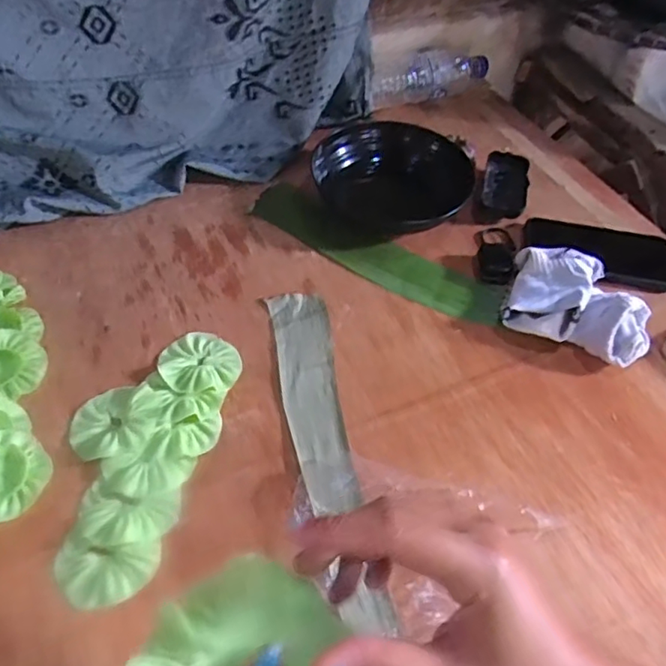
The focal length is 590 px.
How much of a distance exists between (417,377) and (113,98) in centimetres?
46.0

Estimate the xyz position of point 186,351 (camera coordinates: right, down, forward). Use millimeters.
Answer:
(-135, 17, 546)

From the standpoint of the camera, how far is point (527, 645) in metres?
0.245

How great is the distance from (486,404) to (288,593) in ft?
1.090

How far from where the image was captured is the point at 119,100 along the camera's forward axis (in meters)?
0.671

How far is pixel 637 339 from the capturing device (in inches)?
21.99

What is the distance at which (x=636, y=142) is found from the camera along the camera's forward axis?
30.90 inches

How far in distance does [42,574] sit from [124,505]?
0.070 metres

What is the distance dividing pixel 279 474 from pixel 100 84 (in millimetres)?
484

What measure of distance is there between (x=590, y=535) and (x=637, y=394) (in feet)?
0.528

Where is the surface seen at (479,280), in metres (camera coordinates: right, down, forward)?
(0.157, -0.057, 0.636)

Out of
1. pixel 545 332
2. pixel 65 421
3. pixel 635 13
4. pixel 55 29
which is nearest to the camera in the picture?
pixel 65 421

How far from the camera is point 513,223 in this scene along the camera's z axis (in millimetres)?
691

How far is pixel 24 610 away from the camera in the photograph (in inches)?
15.91

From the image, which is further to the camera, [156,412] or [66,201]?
[66,201]

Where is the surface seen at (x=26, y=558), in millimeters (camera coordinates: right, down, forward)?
(-221, 162, 428)

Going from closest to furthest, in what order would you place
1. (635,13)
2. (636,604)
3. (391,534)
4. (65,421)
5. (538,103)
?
(391,534) < (636,604) < (65,421) < (635,13) < (538,103)

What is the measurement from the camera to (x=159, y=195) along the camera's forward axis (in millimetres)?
687

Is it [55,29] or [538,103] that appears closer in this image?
[55,29]

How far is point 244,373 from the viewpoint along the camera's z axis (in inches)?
21.28

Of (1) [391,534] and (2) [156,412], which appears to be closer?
(1) [391,534]

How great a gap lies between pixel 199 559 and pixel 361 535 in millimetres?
229

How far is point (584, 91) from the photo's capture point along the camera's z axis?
34.14 inches
